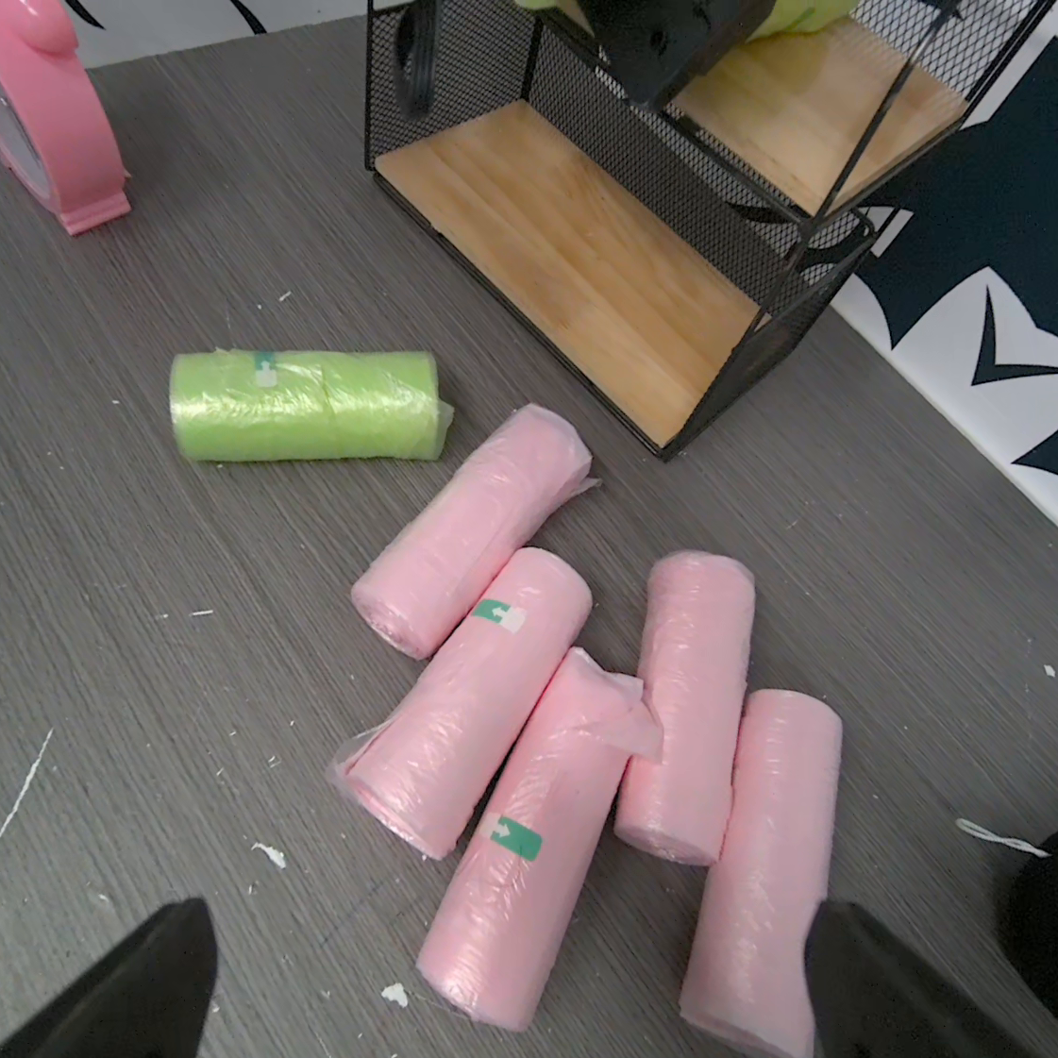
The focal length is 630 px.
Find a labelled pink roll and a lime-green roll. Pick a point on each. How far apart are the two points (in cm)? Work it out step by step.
Labelled pink roll: pixel (509, 902), depth ≈ 24.2 cm
Lime-green roll: pixel (257, 403), depth ≈ 31.7 cm
Offset across the image ≈ 23.4 cm
Depth offset = 31.7 − 24.2 = 7.5 cm
Straight-line distance = √(offset across the image² + depth offset²) = √(23.4² + 7.5²) = 24.6 cm
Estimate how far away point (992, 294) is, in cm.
45.7
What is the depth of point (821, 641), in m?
0.37
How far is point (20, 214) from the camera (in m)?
0.39
